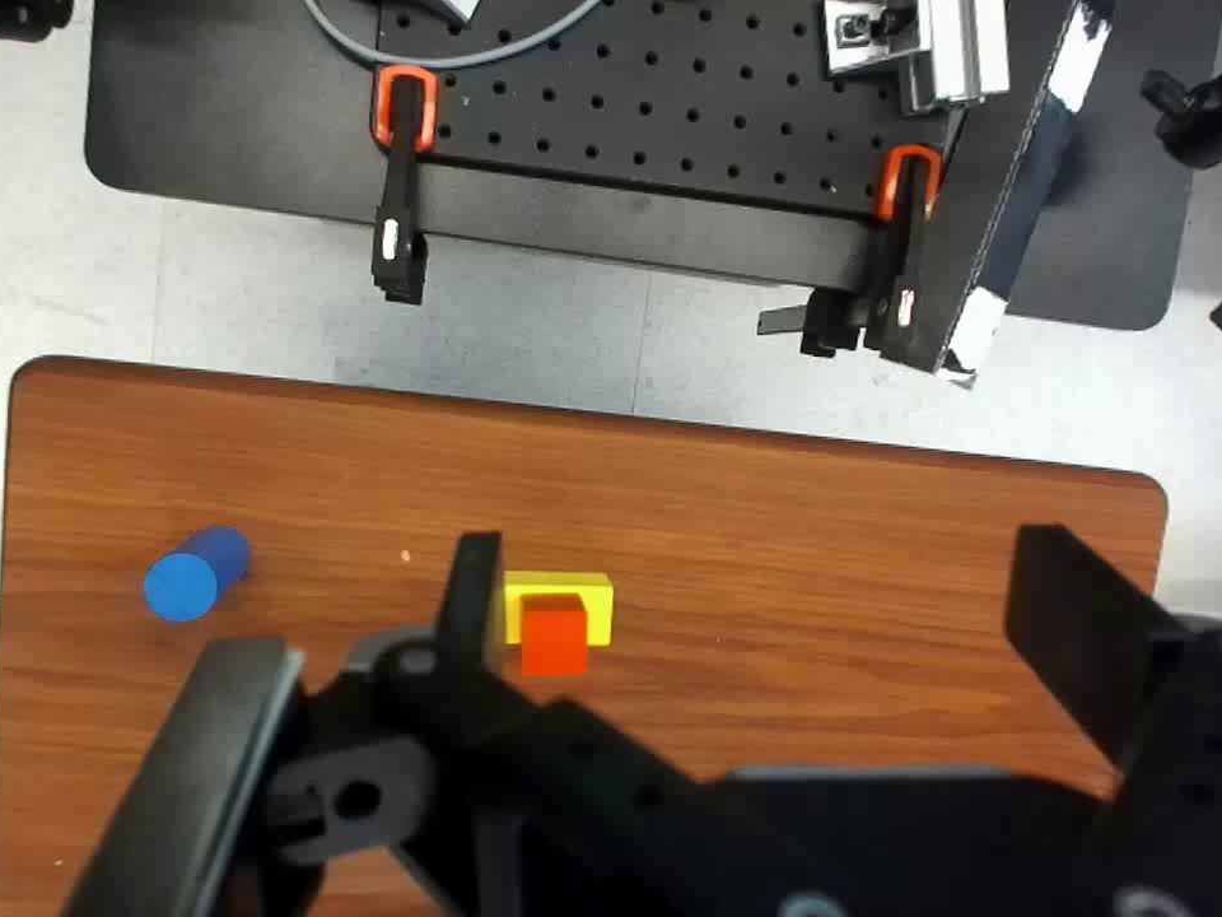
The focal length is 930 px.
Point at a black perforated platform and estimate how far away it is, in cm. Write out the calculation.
Pixel: (680, 99)
Endpoints: (494, 65), (941, 122)
Size in the image = √((941 − 494)² + (122 − 65)²) = 451 px
Physical size ≈ 24.1 cm
Distance from the camera = focal length × physical size / size in the image = 930 × 24.1 / 451 = 49.7 cm
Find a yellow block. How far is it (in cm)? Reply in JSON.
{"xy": [600, 596], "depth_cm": 44.9}
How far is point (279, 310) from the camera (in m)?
1.158
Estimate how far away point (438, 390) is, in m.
1.195
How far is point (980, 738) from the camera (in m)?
0.519
